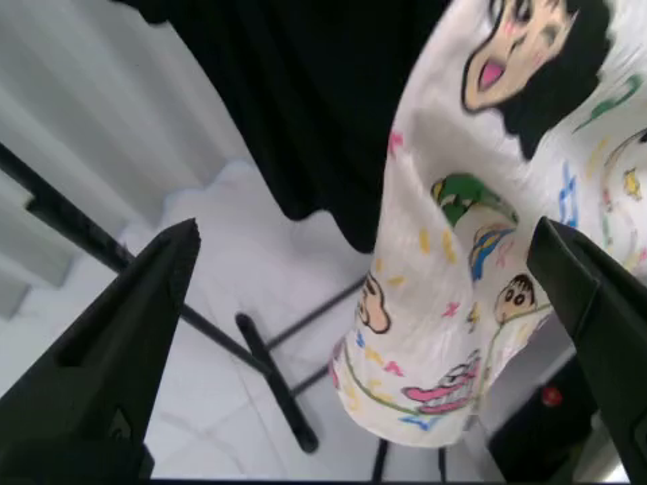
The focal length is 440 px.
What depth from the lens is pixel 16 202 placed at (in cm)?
121.9

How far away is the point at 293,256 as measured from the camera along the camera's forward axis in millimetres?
1280

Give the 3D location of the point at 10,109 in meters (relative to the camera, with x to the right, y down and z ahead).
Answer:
(-0.766, -0.325, 1.077)

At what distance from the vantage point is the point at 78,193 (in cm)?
132.1

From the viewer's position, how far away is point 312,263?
1.252 metres

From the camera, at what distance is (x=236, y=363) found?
1.138 meters

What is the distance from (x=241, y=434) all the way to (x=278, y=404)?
0.117 metres

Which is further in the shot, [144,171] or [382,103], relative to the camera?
[144,171]

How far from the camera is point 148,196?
56.78 inches

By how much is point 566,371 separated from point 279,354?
0.662 meters

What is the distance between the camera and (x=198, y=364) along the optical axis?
3.826 feet

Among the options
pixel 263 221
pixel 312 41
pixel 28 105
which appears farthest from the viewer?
pixel 263 221

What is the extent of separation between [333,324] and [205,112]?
765 mm

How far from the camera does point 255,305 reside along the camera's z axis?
4.034 ft

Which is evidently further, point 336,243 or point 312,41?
point 336,243

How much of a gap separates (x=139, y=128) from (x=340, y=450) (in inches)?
40.73

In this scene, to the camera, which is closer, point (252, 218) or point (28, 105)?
point (28, 105)

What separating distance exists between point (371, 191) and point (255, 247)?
0.711 meters

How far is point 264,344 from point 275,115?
2.291 feet

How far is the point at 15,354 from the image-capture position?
1.333m

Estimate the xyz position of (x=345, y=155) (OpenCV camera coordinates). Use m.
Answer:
(0.033, -0.124, 0.630)

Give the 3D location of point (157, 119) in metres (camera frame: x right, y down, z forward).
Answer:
(-0.483, -0.359, 1.281)

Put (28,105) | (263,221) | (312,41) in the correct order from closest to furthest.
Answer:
(312,41) < (28,105) < (263,221)
